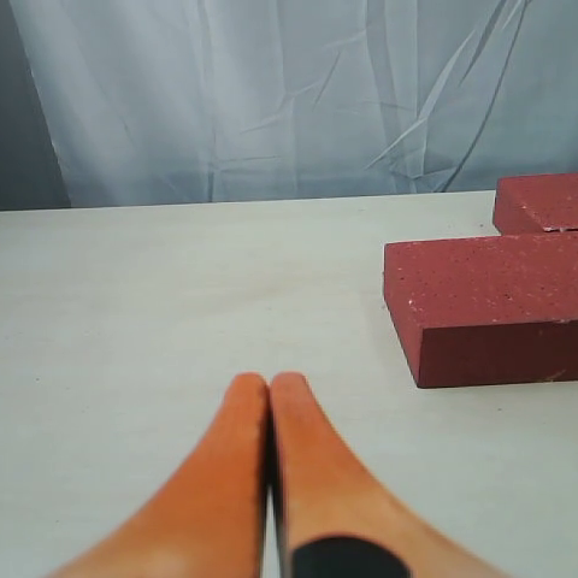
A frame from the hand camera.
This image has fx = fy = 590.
(1) If we only count the gripper's forward direction, how far is the brick at (513,307) from the fingertips? A rough figure will do.
Solution: 254 millimeters
(2) Does the brick at (513,307) sit on the left-hand side of the gripper in this picture?
Solution: No
